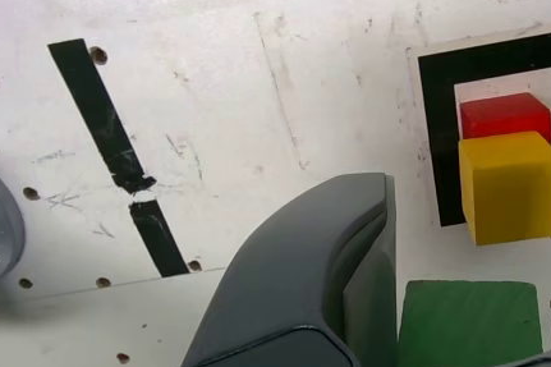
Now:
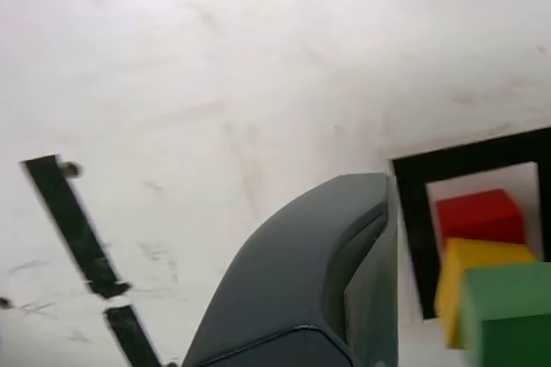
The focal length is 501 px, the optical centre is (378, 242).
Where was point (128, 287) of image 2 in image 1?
[153, 181]
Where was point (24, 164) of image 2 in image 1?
[49, 47]
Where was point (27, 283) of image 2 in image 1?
[54, 173]
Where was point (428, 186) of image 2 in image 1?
[456, 87]
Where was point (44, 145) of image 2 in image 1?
[69, 27]
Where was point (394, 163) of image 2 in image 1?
[421, 61]
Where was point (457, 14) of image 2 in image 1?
out of view
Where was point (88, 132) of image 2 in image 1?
[115, 16]
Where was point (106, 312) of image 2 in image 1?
[132, 207]
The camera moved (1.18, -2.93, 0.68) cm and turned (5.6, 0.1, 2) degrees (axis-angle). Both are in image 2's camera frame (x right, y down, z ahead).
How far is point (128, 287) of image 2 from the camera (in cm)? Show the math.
In image 1: (153, 181)
Lens distortion: small
With the camera's turn undone = (153, 181) rotated by (-5.6, -0.1, -2) degrees = (152, 238)
Disparity in y = 238 - 287 = -49 px
Pixels from centre = 238 - 242 = -4 px
Depth = (focal length · move down - pixels from centre · move ahead) / disparity = (501 · (-2.93) - (-4) · 0.68) / (-49) = (-1467.93 - (-2.72)) / (-49) = -1465.21 / (-49) = 29.9 cm
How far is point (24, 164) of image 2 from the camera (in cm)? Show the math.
In image 1: (49, 47)
Lens distortion: small
With the camera's turn undone = (49, 47) rotated by (-5.6, -0.1, -2) degrees = (52, 112)
Disparity in y = 112 - 164 = -52 px
Pixels from centre = 112 - 242 = -130 px
Depth = (focal length · move down - pixels from centre · move ahead) / disparity = (501 · (-2.93) - (-130) · 0.68) / (-52) = (-1467.93 - (-88.4)) / (-52) = -1379.53 / (-52) = 26.5 cm
